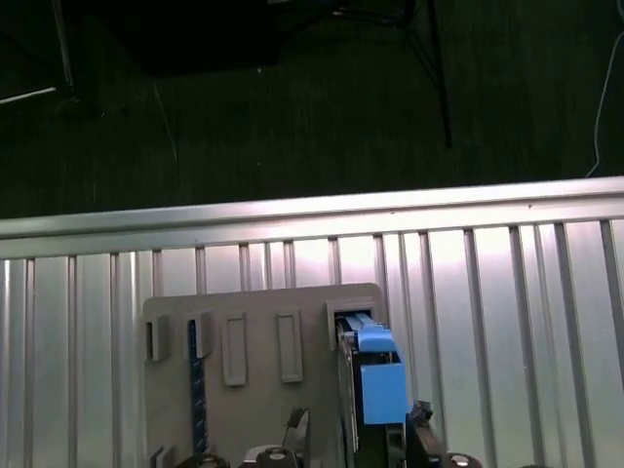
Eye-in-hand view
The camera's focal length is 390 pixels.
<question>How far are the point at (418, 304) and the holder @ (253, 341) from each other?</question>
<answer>145 millimetres.</answer>
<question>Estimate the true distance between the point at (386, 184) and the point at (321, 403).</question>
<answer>845 millimetres.</answer>
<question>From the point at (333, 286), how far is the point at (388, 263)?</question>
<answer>52 millimetres.</answer>
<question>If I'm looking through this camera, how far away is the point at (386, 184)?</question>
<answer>1088 millimetres.</answer>
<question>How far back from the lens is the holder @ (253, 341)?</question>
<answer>322 millimetres.</answer>
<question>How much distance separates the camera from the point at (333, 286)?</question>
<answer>326 millimetres.</answer>
